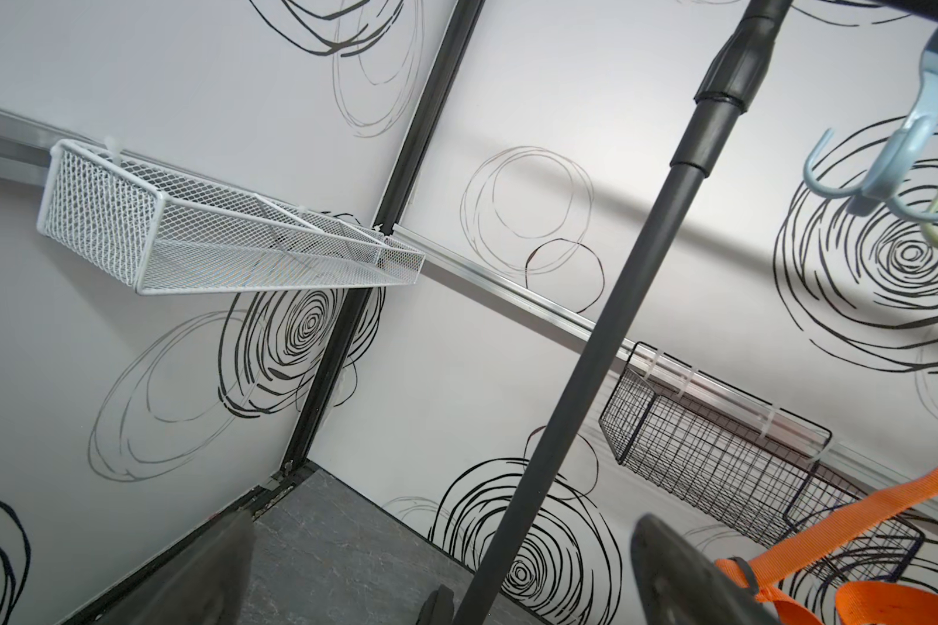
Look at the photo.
Does moving the orange strap at (771, 569) to the image centre require decreasing its x-coordinate?
[A] yes [B] no
A
With pixel rows counted downward from the top edge, which has the larger row number, the orange strap at (771, 569) or the blue hook at (896, 155)?
[A] the blue hook [B] the orange strap
B
If each half of the frame held a separate inventory, which half's inventory, left or right, would be missing the blue hook at (896, 155)?
[A] left [B] right
A
Hand placement for shoving the orange strap at (771, 569) away from the gripper: right or left side of it, from the camera's view?
[A] right [B] left
B
